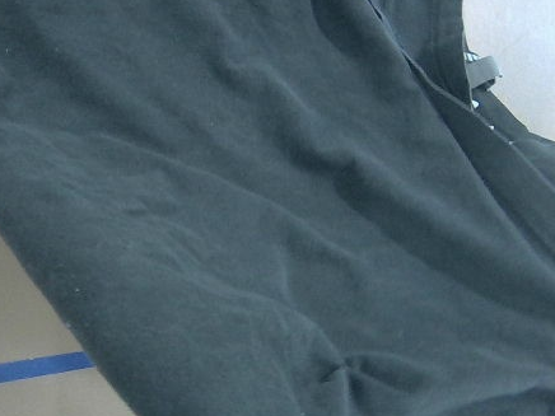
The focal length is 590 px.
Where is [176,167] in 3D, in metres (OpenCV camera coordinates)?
(-0.052, -0.021, 0.300)

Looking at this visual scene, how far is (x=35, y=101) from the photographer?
262 mm

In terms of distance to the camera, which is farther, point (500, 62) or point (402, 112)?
point (500, 62)

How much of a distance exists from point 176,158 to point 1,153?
0.291 ft

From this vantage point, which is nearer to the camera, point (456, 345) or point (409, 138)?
point (456, 345)

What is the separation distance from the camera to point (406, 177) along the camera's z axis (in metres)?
0.389

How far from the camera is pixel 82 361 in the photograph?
11.83 inches

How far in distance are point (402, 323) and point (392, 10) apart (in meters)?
0.210

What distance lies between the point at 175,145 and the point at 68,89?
0.060 m

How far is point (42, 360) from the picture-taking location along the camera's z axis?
0.938 ft

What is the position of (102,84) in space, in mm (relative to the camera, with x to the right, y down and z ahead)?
(-84, -59, 281)

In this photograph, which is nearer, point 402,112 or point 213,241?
point 213,241

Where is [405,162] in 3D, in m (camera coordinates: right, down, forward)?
(0.083, -0.030, 0.394)

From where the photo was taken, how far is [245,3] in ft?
1.098

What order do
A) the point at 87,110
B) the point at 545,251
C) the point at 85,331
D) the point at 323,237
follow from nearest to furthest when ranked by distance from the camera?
the point at 85,331
the point at 87,110
the point at 323,237
the point at 545,251

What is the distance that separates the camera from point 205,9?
0.317 meters

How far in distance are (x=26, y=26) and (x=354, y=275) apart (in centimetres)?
21.7

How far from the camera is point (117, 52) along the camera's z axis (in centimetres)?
28.8

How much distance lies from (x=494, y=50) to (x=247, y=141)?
0.285 meters

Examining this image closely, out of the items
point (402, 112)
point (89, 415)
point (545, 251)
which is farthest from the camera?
point (545, 251)

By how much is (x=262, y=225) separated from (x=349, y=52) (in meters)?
0.133

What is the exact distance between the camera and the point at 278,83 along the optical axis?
34.5 centimetres

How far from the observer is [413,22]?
42.8 centimetres
